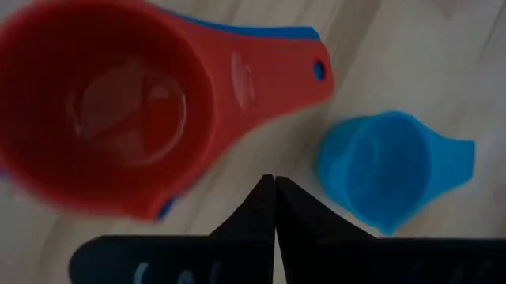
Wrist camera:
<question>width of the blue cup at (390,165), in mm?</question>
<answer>87 millimeters.</answer>
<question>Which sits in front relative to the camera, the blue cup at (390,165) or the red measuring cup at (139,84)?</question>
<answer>The red measuring cup.</answer>
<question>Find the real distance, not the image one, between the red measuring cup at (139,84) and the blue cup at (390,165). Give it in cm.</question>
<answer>17.3 centimeters.</answer>
